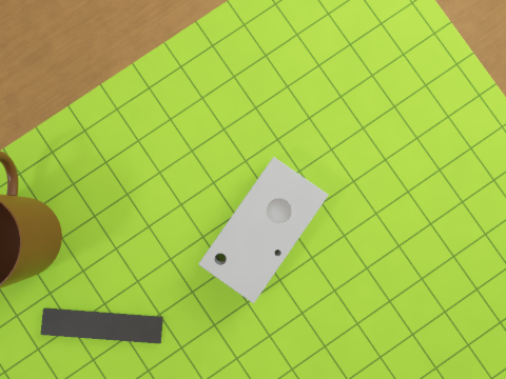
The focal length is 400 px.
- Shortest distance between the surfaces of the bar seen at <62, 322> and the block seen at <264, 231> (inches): 2.8 inches
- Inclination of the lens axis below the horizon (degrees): 86°
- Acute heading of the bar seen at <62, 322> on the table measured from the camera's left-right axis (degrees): 4°
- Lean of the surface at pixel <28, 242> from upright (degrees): 1°
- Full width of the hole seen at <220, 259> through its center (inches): 0.5 inches
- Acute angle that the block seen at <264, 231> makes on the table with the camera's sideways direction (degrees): 55°
